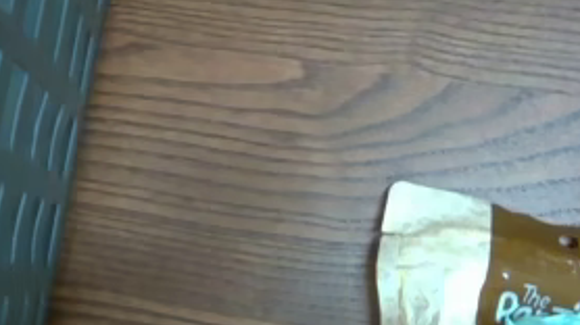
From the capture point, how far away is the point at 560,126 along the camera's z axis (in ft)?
1.03

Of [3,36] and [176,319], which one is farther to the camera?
[176,319]

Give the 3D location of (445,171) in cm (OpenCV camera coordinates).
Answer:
(6.8, 0.5, 31.3)

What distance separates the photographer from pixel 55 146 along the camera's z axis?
0.26 meters

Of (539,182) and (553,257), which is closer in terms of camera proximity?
(553,257)

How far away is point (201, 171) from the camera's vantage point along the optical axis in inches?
12.50

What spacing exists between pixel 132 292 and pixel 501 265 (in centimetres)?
16.2

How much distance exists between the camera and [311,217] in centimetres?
31.2

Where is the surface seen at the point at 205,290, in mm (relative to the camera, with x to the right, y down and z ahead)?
(-39, 59, 308)

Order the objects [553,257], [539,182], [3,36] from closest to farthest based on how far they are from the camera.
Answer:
1. [3,36]
2. [553,257]
3. [539,182]

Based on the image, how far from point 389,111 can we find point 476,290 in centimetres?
9.0

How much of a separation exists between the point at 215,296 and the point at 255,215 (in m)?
0.04

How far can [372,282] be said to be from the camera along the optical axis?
1.004 feet

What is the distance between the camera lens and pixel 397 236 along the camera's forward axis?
0.29 m

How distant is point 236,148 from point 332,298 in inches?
3.23

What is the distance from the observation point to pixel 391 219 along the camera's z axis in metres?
0.30

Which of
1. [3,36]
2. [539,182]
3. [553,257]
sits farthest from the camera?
[539,182]

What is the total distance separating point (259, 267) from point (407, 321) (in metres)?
0.07

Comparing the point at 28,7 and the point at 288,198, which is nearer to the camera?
the point at 28,7

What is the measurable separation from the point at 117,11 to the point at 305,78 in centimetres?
9.9

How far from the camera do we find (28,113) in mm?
218

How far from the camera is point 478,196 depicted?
0.31m

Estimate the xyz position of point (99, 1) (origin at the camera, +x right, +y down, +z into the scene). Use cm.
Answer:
(-8.3, -6.9, 29.1)
